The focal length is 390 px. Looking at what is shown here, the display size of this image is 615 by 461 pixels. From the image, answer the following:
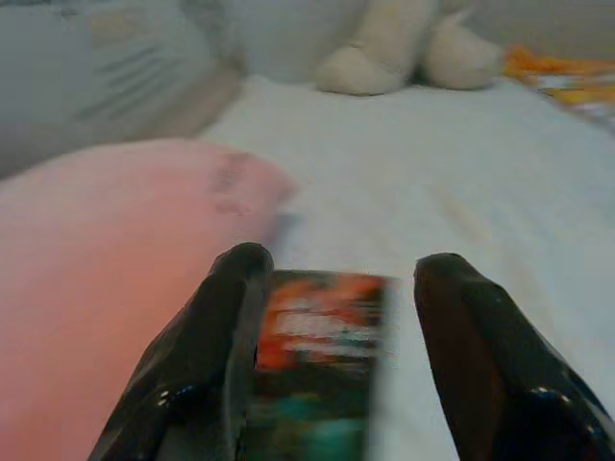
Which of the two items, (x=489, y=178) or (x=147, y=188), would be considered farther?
(x=489, y=178)

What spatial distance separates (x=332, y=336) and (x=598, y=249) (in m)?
0.32

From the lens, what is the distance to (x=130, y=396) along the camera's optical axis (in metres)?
0.06

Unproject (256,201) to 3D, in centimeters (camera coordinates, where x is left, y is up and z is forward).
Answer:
(4.9, 2.5, 34.4)

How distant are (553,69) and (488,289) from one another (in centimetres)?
125.9

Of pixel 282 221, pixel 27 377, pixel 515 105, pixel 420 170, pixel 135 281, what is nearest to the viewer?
pixel 27 377

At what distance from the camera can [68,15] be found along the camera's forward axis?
511 mm

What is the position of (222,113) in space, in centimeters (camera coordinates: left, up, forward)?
(19.7, 25.7, 86.7)

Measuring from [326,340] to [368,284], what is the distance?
78mm

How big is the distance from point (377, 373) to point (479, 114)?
0.70 metres

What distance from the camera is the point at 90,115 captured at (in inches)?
20.91

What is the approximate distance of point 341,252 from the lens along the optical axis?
425 millimetres

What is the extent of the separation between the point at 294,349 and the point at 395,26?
0.89 m

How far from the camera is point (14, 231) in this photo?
24.5 centimetres

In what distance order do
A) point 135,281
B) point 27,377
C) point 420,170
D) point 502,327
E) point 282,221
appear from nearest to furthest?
point 502,327
point 27,377
point 135,281
point 282,221
point 420,170

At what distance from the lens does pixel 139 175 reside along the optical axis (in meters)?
0.32

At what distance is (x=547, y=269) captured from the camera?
392 millimetres

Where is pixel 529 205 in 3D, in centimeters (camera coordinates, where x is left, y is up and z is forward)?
(-28.1, 3.2, 50.4)

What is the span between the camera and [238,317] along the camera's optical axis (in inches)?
2.69

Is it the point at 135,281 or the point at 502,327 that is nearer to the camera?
the point at 502,327

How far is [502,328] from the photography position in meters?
0.07

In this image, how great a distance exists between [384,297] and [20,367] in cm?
26.5

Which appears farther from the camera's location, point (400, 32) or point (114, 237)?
point (400, 32)
